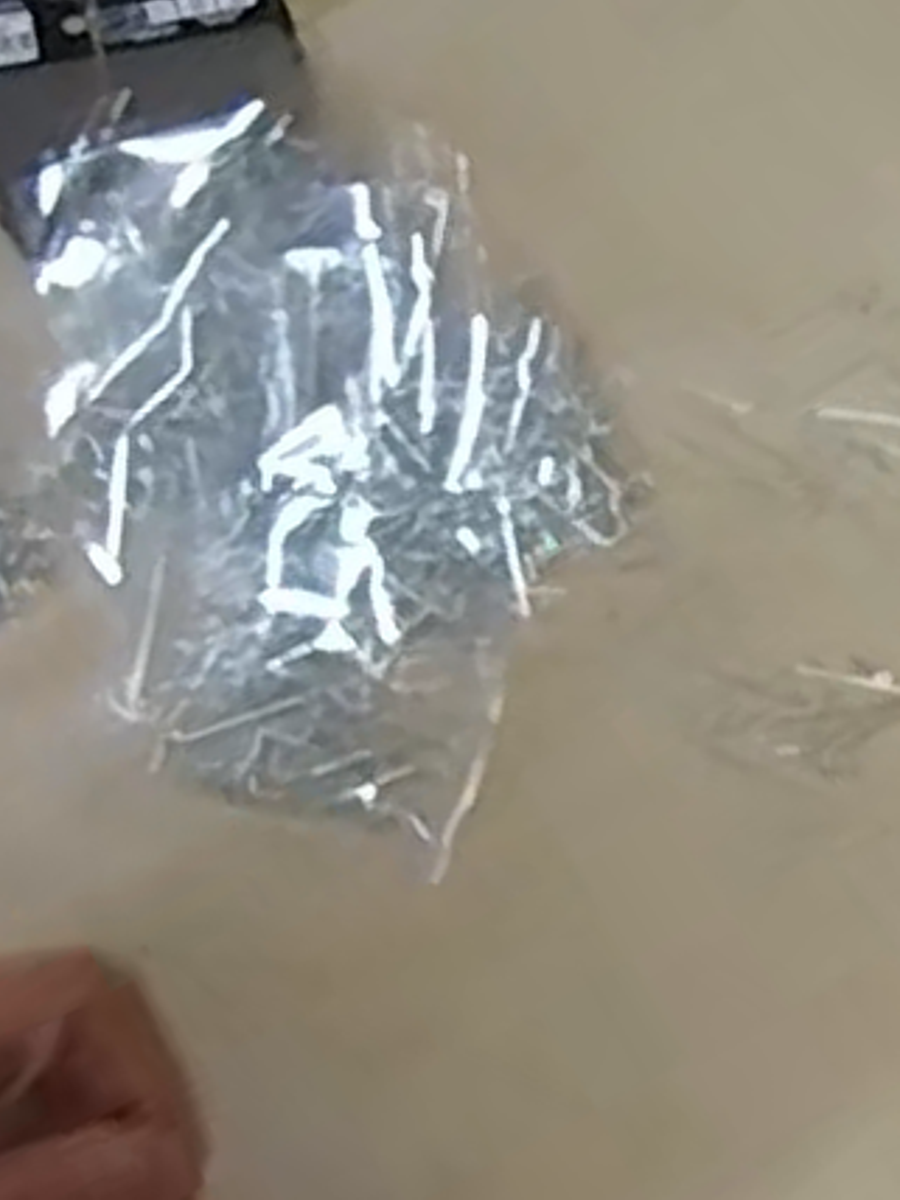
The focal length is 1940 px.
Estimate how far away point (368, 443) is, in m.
0.47
